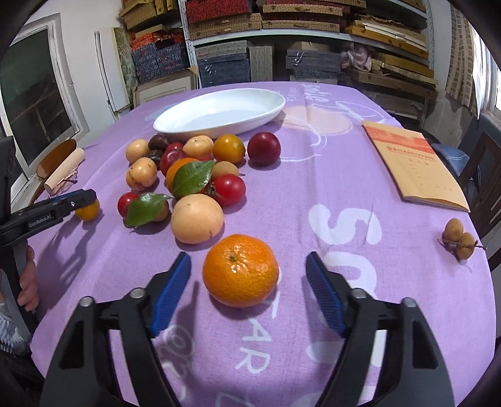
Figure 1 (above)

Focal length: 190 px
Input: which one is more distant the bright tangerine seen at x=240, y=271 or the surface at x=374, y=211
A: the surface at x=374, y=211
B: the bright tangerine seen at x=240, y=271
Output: A
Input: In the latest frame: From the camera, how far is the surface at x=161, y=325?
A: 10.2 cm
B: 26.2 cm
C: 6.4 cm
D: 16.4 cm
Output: C
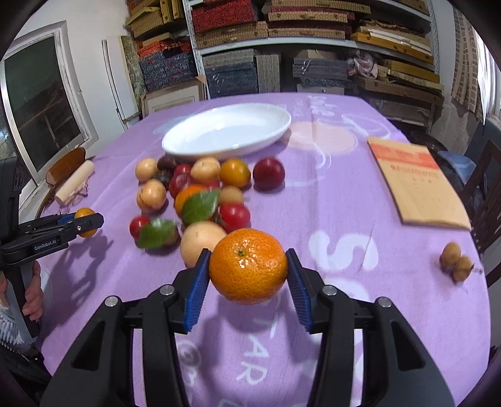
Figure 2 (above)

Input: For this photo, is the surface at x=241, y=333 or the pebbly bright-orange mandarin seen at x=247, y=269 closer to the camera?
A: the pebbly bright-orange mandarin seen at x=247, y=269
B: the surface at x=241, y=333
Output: A
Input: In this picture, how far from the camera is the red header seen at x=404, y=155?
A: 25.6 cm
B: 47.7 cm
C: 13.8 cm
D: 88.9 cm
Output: A
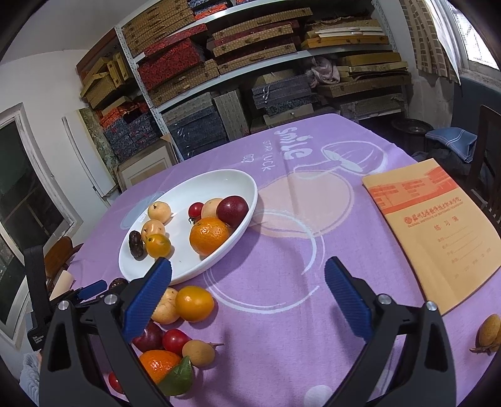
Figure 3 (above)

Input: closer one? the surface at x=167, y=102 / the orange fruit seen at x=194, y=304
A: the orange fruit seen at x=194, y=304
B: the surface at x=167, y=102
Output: A
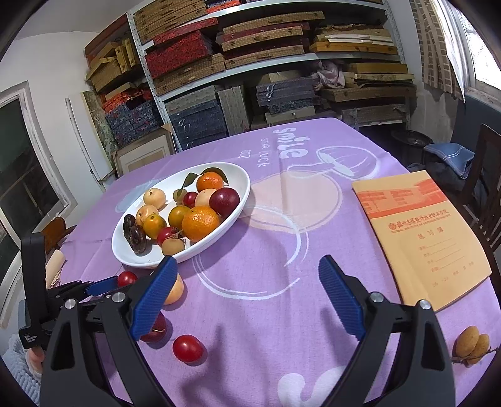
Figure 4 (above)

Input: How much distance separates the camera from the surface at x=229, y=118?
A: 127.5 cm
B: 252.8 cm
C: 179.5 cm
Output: A
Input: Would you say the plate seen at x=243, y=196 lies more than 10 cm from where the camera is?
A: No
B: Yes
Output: B
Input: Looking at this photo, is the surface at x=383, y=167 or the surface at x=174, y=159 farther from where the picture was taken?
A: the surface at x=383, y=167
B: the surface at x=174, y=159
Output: B
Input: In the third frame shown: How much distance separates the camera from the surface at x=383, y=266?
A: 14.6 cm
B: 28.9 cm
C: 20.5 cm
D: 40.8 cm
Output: A
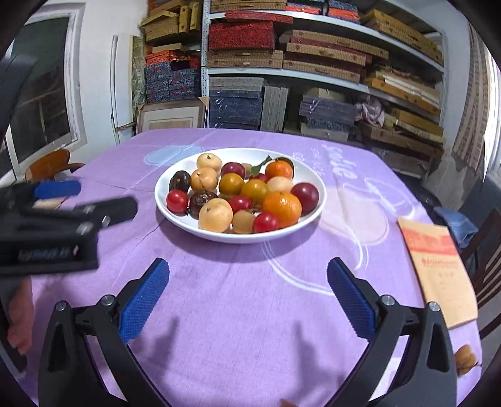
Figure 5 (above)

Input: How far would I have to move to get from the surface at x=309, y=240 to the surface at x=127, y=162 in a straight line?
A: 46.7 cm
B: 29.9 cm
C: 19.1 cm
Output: A
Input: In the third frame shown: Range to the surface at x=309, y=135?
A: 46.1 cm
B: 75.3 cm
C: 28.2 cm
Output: A
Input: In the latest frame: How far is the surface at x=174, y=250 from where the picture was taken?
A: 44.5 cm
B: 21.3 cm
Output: B
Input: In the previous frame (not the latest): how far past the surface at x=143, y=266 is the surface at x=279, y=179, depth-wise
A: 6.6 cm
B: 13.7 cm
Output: B
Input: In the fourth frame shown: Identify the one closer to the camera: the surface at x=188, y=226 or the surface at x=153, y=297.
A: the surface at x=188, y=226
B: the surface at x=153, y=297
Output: B
